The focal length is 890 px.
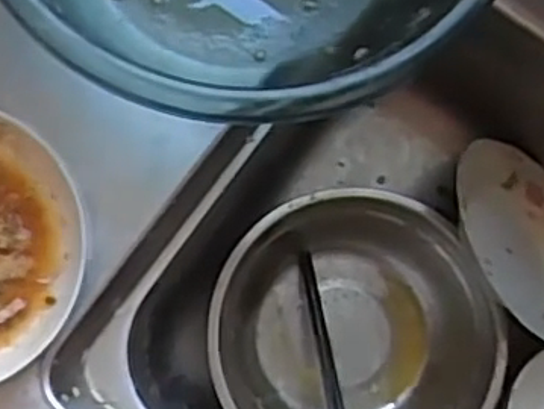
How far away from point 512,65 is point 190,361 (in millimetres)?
364

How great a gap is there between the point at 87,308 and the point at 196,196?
0.102m

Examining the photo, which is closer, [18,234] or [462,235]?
[18,234]

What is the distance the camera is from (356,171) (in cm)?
79.2

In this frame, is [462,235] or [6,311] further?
[462,235]

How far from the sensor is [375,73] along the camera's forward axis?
17.67 inches

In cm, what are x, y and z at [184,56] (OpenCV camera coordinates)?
(-5.6, -9.4, 56.3)

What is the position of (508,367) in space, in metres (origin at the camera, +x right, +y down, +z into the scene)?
(0.186, 0.129, 0.718)

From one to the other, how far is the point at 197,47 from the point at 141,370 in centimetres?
24.7

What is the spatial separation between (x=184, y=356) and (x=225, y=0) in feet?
1.055

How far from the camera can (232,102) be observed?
0.457 m

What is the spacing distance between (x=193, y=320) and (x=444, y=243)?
218 millimetres

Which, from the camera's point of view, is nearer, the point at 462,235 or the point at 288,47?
the point at 288,47

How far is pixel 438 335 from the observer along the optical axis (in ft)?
2.502

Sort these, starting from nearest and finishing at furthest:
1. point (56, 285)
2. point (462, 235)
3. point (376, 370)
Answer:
point (56, 285) < point (462, 235) < point (376, 370)

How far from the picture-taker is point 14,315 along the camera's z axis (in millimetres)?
524

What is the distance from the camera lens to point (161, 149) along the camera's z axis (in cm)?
56.0

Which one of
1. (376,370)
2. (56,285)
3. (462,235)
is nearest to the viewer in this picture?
(56,285)

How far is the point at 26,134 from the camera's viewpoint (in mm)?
523

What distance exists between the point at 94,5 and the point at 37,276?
0.174 metres

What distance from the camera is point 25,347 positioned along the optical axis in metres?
0.514

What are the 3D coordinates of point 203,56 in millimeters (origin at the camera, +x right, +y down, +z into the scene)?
(-44, -95, 568)

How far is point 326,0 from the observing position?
56.3 centimetres
